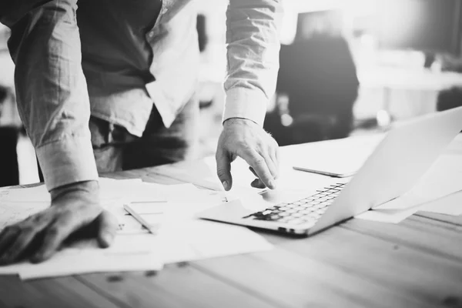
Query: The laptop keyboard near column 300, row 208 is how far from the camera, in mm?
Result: It's about 1114 millimeters away.
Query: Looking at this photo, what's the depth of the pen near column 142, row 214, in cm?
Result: I'd say 112.5 centimeters.
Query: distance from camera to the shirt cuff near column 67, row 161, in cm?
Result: I'd say 110.4 centimeters.
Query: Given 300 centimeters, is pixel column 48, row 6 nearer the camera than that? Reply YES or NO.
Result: YES
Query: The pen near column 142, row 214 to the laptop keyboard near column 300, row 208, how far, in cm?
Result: Looks like 26.1 centimeters.
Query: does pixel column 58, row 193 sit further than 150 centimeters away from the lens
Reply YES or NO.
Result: NO
